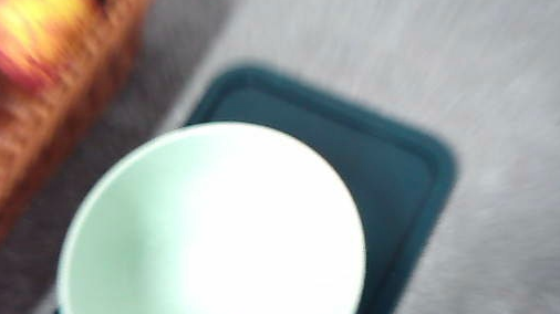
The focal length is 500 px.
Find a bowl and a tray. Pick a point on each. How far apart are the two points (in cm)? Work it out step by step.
Bowl: pixel (223, 221), depth ≈ 27.5 cm
Tray: pixel (395, 169), depth ≈ 29.5 cm
Difference in the image plane ≈ 10.2 cm
Depth difference = 29.5 − 27.5 = 2.0 cm
Distance = √(difference in the image plane² + depth difference²) = √(10.2² + 2.0²) = 10.4 cm
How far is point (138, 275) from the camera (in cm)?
25.5
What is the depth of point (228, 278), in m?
0.27
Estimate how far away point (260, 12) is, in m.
0.35
